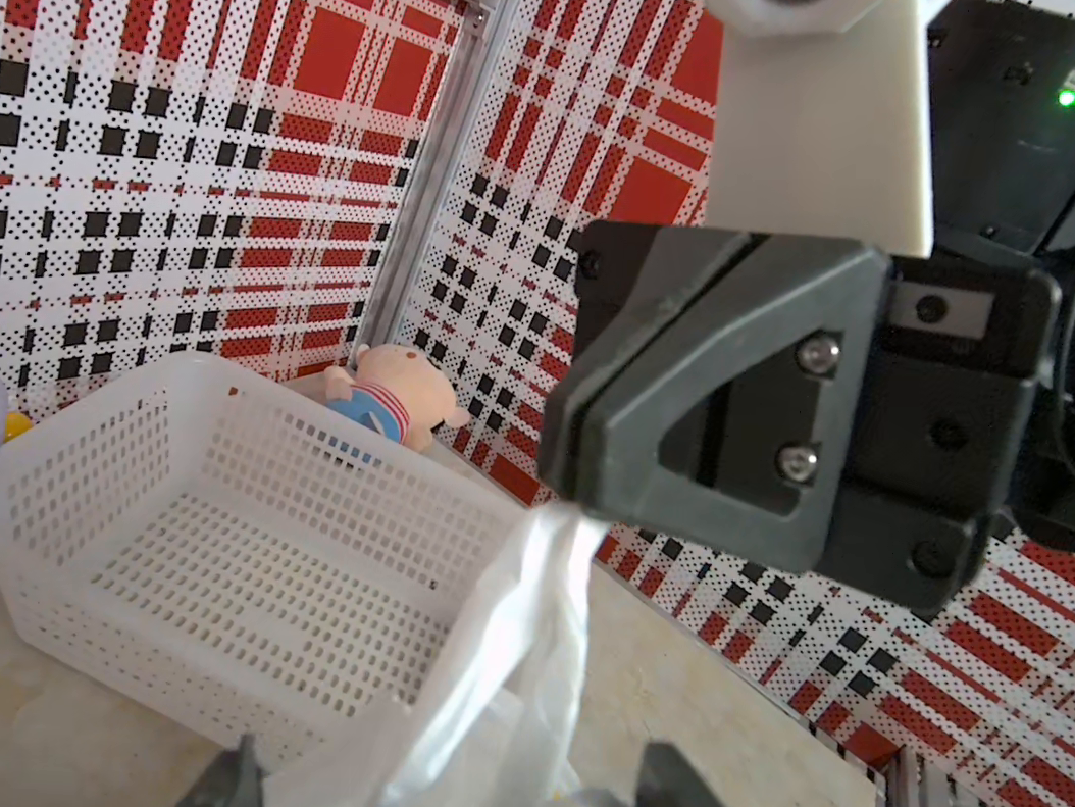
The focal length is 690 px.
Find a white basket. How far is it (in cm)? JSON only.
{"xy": [244, 558], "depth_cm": 55.7}
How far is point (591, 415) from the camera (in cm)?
10.3
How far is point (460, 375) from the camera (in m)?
0.900
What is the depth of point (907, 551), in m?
0.144
